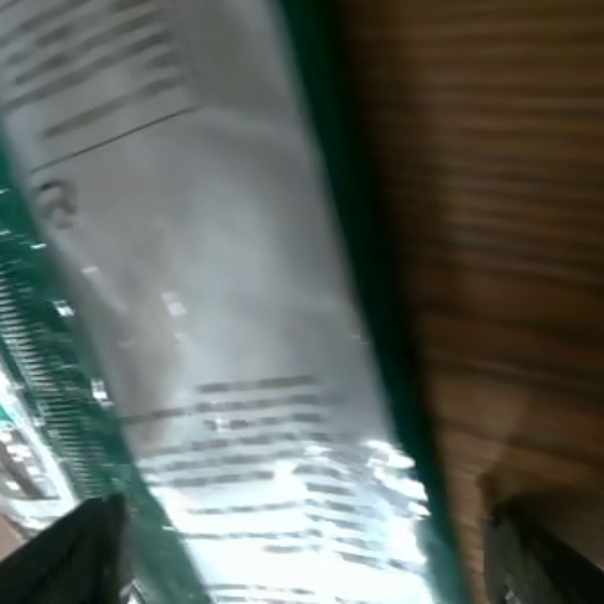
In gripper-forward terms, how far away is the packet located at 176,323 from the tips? 2.4 cm
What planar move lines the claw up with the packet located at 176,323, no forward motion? 2.2 cm to the left, then 2.6 cm up
